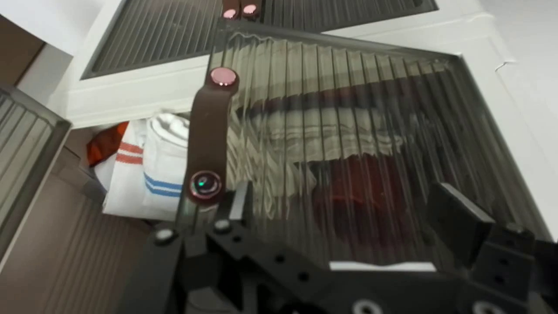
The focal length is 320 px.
Question: What depth does the camera see point column 116, row 183 at? Answer in a sentence.
Answer: The distance between the camera and point column 116, row 183 comes out to 14.7 inches.

Question: What is the distance between the camera and point column 83, row 76? Answer in a sentence.
Answer: The distance between the lens and point column 83, row 76 is 15.3 inches.

Question: Okay, point column 40, row 227 versus point column 189, row 261: which one's closer to the camera? Answer in a sentence.
Answer: Comparing how far point column 40, row 227 and point column 189, row 261 are from the camera, the nearer is point column 189, row 261.

Question: what is distance of point column 525, row 181 to the camera
Answer in a sentence.
Answer: The range from the camera to point column 525, row 181 is 7.5 inches.

Question: Tell me if point column 120, row 87 is nearer to the camera than 6 inches.
Answer: no

Question: Work out how far point column 113, row 156 is from the camera's viewpoint. Answer in a sentence.
Answer: Looking through the camera, point column 113, row 156 is about 15.5 inches away.

